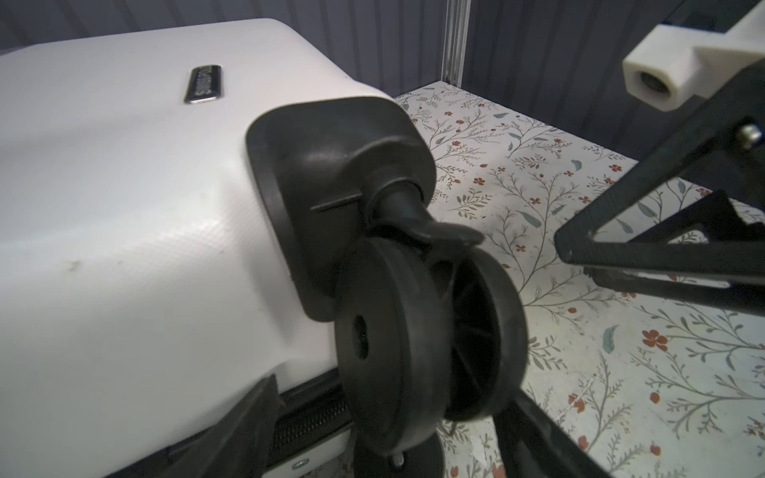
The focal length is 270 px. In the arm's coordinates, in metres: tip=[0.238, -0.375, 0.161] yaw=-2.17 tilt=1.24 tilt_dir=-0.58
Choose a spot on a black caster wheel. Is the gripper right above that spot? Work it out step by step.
Black caster wheel: pixel (418, 462)
Where the gripper would land: (391, 449)
Gap right in the picture: about 0.017 m
Gap up in the picture: about -0.007 m
Picture right, in the arm's axes = (cos(yaw), sin(yaw)) = (cos(-2.17), sin(-2.17)) = (-0.564, -0.826)
Picture up, in the arm's axes = (-sin(yaw), cos(yaw)) = (0.826, -0.564)
Move = gap right * picture right + gap up * picture up = 0.017 * (-0.564, -0.826) + (-0.007) * (0.826, -0.564) = (-0.015, -0.010) m
Goal = tip + move = (0.238, -0.375) + (-0.015, -0.010) = (0.223, -0.385) m
Distance to move = sqrt((-0.015)^2 + (-0.010)^2) = 0.018 m
Lined up (within 0.02 m)? 0.018 < 0.02, so yes
